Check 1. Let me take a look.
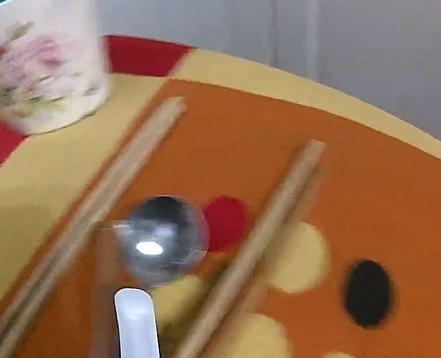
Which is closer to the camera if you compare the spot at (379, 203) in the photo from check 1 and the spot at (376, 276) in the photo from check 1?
the spot at (376, 276) in the photo from check 1
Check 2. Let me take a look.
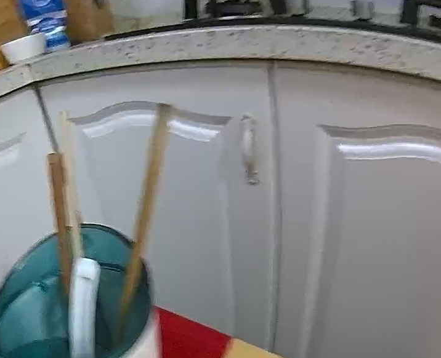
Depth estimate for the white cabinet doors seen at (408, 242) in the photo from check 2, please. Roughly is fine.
50 cm
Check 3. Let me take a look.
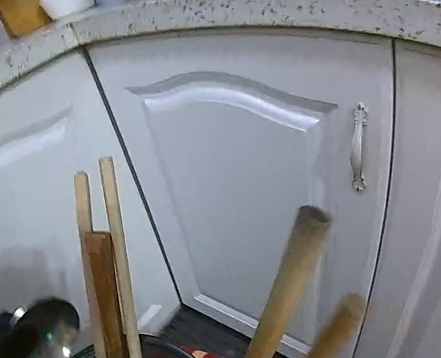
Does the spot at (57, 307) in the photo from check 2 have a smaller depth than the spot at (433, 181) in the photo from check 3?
yes
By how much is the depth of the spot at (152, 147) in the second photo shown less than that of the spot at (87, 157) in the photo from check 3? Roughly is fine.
39 cm
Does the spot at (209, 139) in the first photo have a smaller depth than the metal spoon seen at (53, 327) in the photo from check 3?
no
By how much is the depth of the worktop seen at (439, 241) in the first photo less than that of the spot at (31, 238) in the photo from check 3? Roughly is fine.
35 cm
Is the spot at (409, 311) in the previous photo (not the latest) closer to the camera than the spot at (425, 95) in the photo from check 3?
no
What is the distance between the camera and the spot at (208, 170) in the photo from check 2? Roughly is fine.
60 cm
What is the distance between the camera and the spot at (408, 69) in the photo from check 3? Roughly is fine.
33 cm
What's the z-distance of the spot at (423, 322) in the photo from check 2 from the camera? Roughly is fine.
53 cm
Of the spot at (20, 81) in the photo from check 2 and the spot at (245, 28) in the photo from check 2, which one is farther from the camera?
the spot at (20, 81) in the photo from check 2
